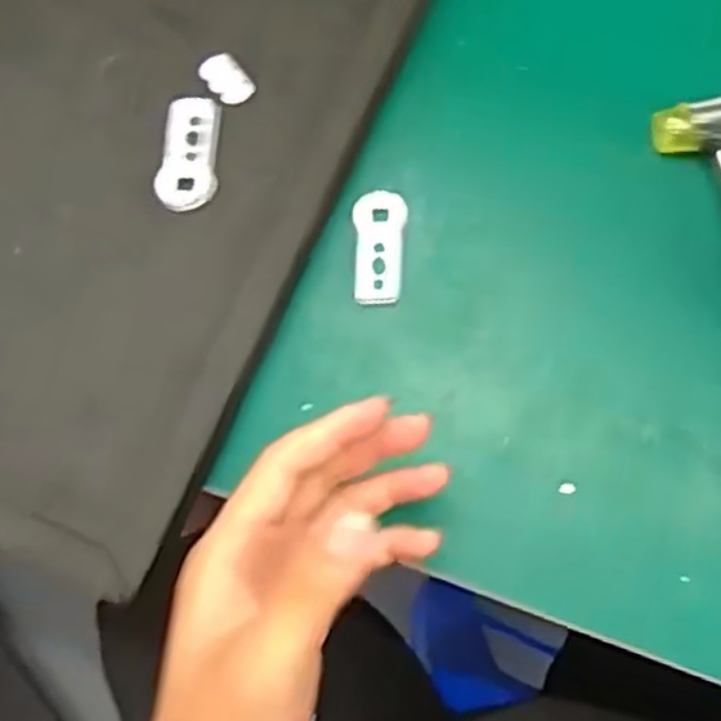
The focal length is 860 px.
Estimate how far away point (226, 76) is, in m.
0.440
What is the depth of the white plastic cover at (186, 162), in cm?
43.2
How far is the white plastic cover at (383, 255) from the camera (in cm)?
43.4
